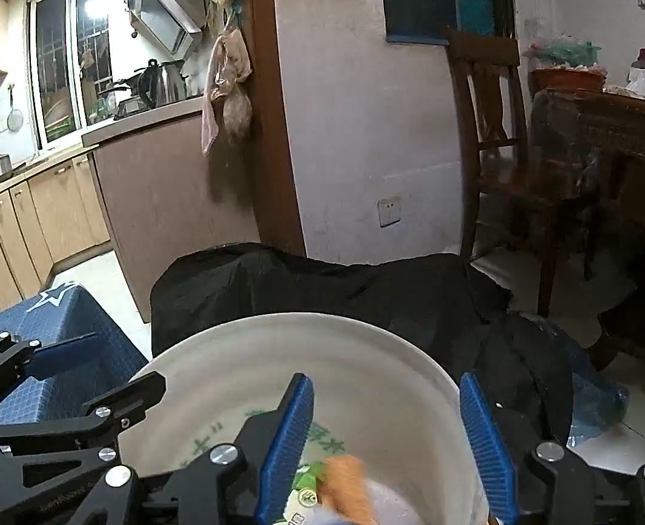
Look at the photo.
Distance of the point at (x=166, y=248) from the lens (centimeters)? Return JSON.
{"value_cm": 119.7}
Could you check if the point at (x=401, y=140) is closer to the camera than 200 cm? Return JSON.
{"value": true}
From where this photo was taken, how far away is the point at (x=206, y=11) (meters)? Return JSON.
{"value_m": 1.406}
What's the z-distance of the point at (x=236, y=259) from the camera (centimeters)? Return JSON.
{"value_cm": 102.5}
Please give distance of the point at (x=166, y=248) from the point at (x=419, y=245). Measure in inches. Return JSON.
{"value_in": 35.5}
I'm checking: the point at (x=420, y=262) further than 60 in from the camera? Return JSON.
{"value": false}
